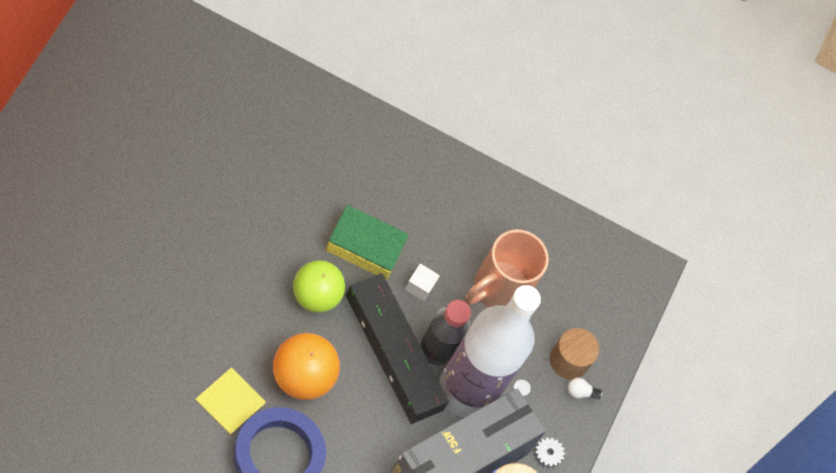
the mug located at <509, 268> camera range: 2.76 m
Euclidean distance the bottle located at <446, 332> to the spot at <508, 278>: 0.11 m
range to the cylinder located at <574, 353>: 2.68 m
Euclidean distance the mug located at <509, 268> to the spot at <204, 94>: 0.45 m
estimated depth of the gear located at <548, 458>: 2.65 m
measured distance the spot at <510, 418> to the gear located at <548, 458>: 0.11 m
